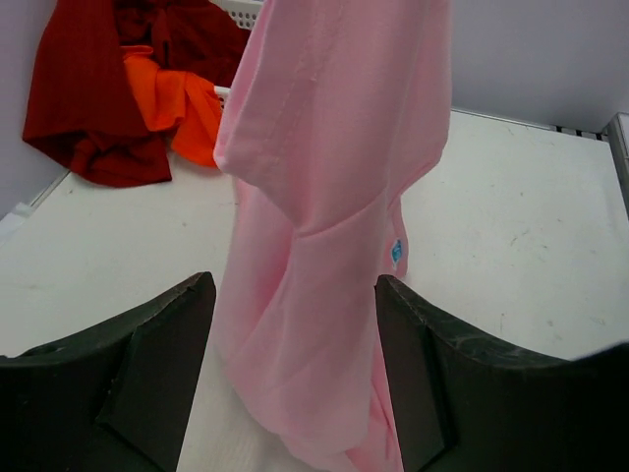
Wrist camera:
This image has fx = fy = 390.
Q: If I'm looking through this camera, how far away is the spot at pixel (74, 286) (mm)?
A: Around 401 mm.
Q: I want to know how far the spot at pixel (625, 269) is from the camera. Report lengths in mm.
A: 435 mm.
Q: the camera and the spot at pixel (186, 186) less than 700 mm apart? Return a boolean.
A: True
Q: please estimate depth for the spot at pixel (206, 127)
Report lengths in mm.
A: I'd say 463 mm.
